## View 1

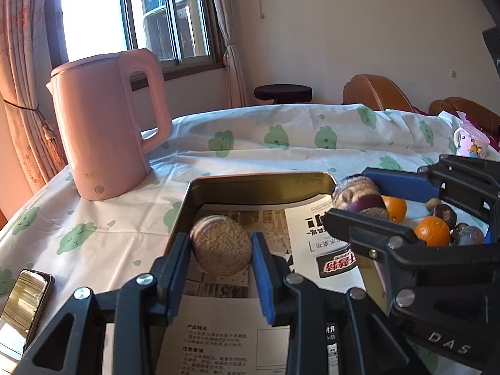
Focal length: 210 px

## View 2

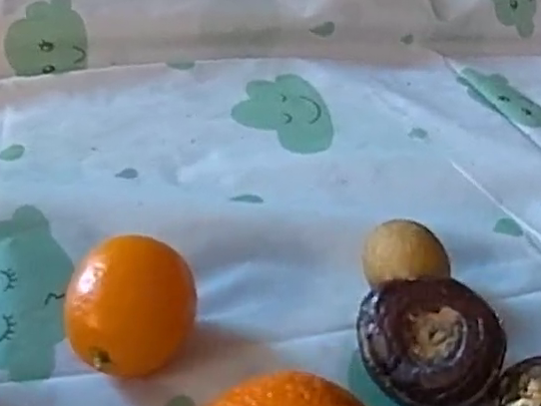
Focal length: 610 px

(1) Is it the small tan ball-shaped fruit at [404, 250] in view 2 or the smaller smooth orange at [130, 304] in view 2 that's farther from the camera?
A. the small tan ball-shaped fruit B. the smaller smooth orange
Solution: A. the small tan ball-shaped fruit
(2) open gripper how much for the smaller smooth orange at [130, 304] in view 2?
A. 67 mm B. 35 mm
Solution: B. 35 mm
